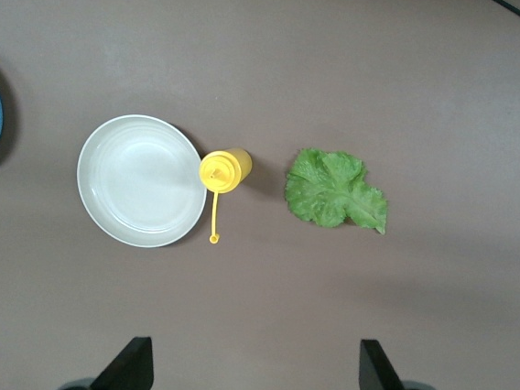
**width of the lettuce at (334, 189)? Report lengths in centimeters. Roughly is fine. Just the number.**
14

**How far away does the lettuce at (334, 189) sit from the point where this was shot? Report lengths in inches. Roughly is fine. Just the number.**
21

